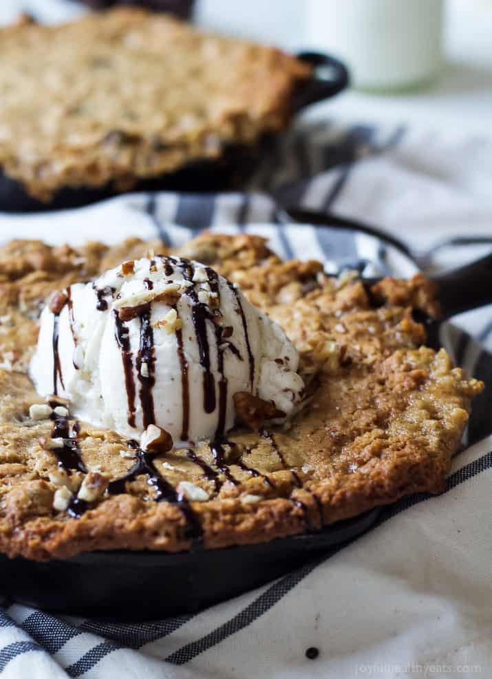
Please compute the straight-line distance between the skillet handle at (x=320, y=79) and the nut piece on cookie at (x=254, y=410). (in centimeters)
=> 24 centimetres
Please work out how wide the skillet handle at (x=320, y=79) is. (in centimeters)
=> 3 centimetres
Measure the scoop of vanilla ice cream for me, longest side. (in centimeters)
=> 6 centimetres
